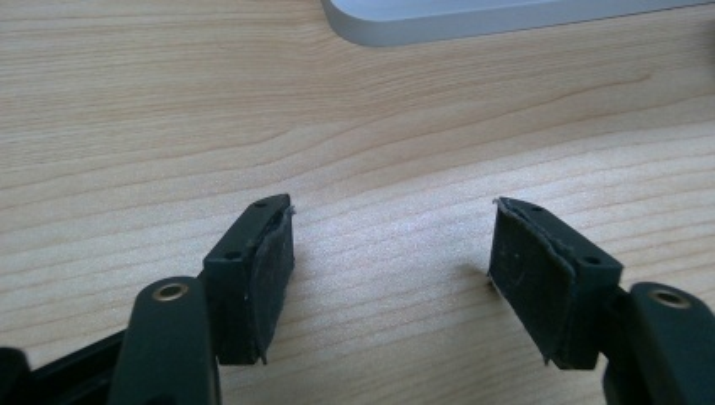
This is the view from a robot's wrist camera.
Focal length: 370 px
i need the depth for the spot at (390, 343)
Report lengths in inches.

In camera coordinates, the spot at (390, 343) has a depth of 4 in.

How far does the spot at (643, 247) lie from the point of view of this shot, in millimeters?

The spot at (643, 247) lies at roughly 117 mm from the camera.

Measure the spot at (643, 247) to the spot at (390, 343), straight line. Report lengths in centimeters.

The spot at (390, 343) lies at a distance from the spot at (643, 247) of about 9 cm.

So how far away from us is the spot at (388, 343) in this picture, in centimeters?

The camera sees the spot at (388, 343) at a depth of 10 cm.

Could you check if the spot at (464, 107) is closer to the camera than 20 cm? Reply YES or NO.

YES.

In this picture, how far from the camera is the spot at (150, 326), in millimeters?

In this image, the depth of the spot at (150, 326) is roughly 56 mm.

